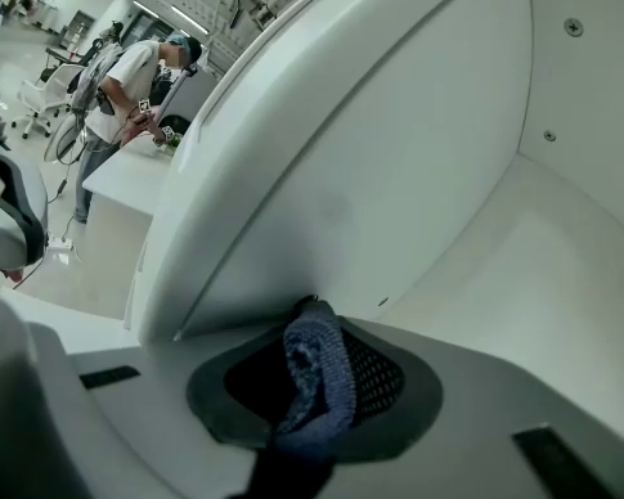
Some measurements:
measured depth of point (x=475, y=241): 196 mm.
range offset point (x=179, y=122) behind point (x=405, y=373): 1333 mm.
additional distance point (x=493, y=153) beyond point (x=336, y=81): 78 mm.
point (x=501, y=251) depth value: 173 mm.
direct distance point (x=475, y=241)–point (x=493, y=153): 117 mm.
d(point (x=236, y=290), point (x=179, y=122)): 2129 mm.
